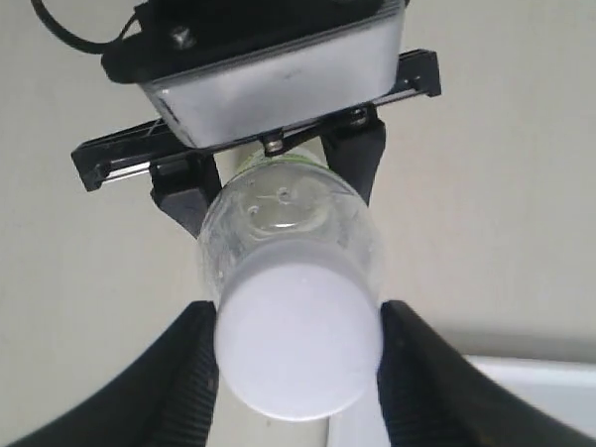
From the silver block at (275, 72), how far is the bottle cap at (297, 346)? Roughly 7 centimetres
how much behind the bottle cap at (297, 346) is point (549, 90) Roughly 27 centimetres
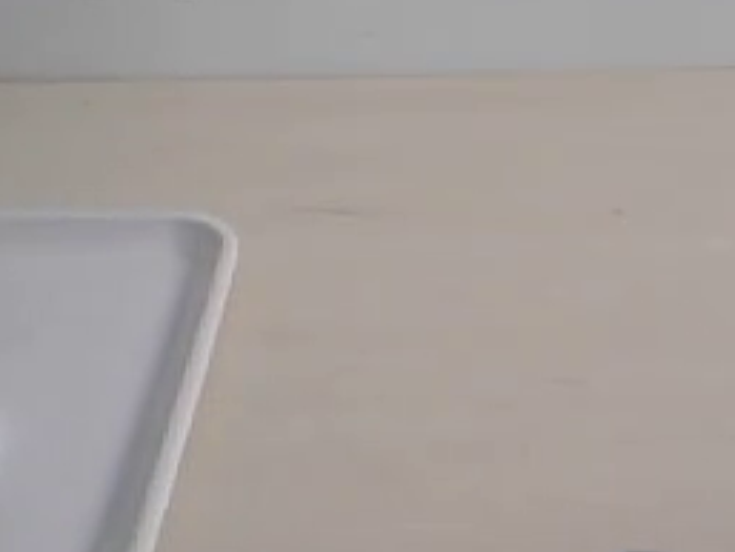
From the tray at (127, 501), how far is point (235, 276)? Roughly 13 centimetres
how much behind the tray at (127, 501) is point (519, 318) Roughly 8 centimetres
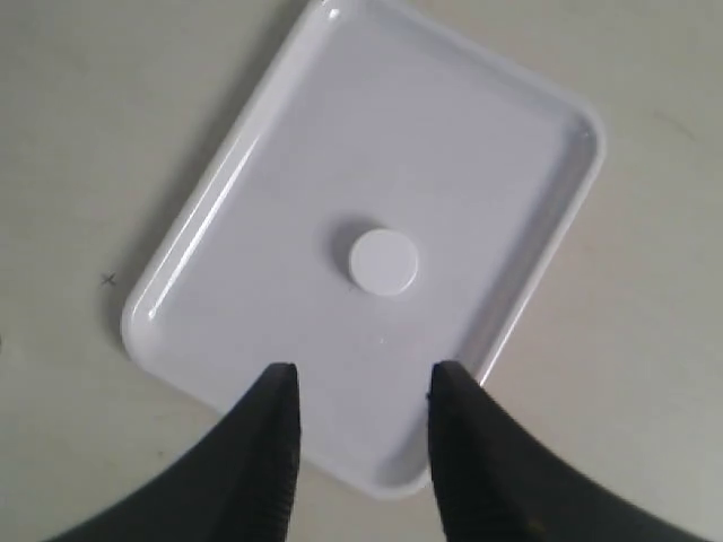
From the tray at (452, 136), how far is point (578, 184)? Roughly 8 centimetres
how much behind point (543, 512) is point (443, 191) Roughly 27 centimetres
